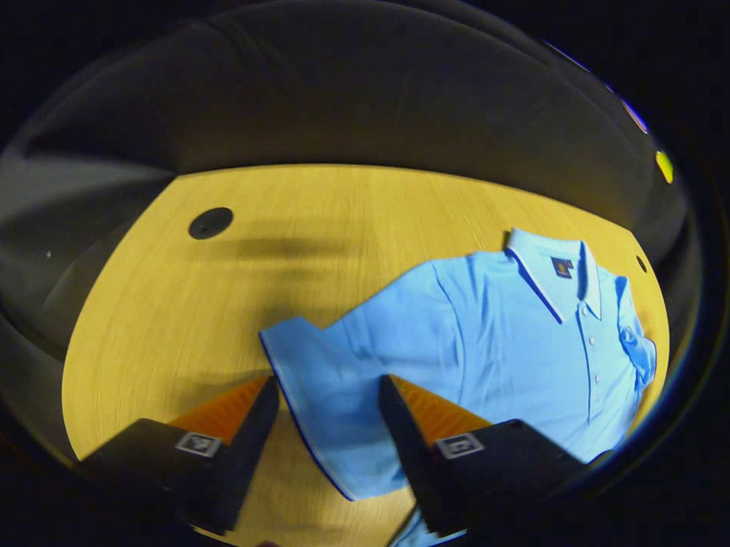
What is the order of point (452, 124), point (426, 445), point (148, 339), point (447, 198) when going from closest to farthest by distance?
point (426, 445)
point (148, 339)
point (452, 124)
point (447, 198)

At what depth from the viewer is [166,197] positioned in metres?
0.260

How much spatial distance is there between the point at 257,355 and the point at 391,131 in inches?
11.41

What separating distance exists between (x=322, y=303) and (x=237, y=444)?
13.1 centimetres

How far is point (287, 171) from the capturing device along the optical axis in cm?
30.1

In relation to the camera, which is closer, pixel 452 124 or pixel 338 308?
pixel 338 308

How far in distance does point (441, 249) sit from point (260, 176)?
259mm

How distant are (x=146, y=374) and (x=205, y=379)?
6.5cm

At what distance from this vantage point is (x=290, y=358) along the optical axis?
14.8 centimetres

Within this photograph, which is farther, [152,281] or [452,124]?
[452,124]

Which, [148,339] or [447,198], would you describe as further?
[447,198]

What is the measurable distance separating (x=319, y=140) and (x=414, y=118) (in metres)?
0.117

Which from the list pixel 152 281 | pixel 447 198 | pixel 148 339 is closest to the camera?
pixel 148 339

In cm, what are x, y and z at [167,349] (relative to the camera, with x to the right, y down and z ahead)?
(-15.7, 7.0, 13.9)

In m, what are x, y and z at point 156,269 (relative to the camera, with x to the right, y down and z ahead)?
(-0.216, -0.007, 0.185)

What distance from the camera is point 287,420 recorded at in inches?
4.91

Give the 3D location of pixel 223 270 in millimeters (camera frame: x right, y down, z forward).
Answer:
(-126, -3, 193)

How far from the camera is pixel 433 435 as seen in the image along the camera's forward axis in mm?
75

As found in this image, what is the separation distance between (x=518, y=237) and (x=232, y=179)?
1.250ft

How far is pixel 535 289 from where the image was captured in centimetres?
20.0

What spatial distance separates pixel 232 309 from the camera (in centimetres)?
17.0

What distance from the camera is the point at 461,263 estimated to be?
21.6 centimetres

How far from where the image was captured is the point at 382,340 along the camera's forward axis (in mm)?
165
